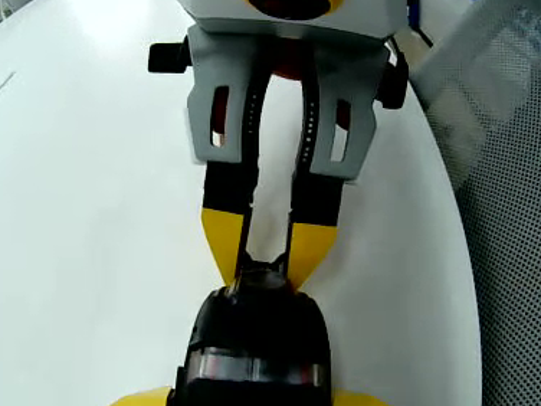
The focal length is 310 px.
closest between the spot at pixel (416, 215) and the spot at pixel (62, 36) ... The spot at pixel (416, 215).
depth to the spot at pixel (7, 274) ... 16.0cm.
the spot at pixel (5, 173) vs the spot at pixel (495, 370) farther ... The spot at pixel (5, 173).
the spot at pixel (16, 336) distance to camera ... 13.6cm.
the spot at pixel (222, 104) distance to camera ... 13.5cm.
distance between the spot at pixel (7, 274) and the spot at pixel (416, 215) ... 30.5cm.
